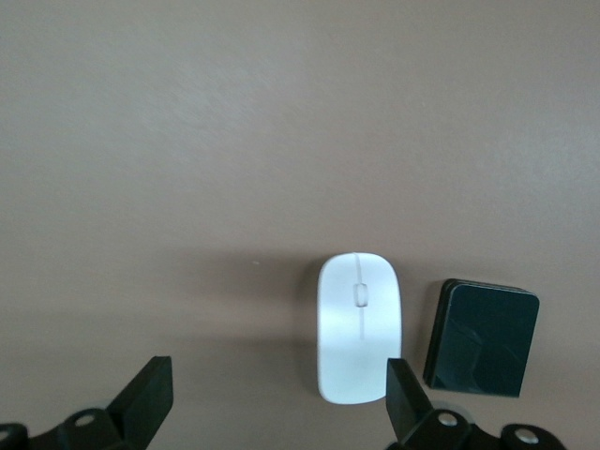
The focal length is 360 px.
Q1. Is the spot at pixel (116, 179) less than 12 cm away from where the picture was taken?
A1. nope

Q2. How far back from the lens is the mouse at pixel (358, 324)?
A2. roughly 25.2 cm

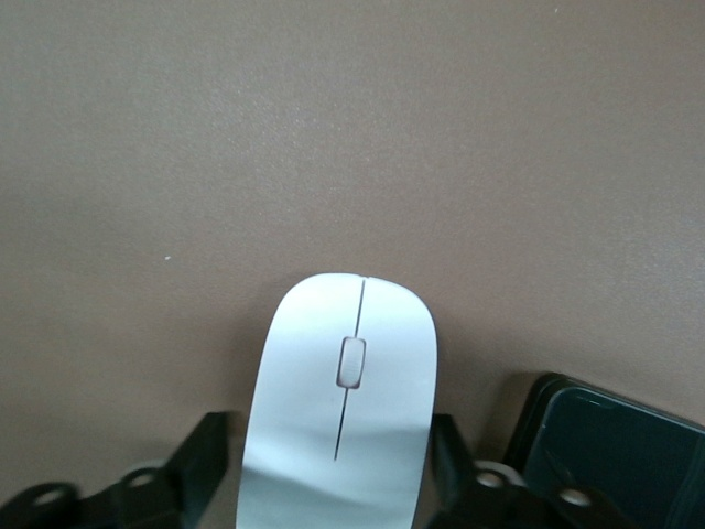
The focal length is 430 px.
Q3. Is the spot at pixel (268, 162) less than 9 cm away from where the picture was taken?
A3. nope

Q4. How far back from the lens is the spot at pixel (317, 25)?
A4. roughly 14.6 cm

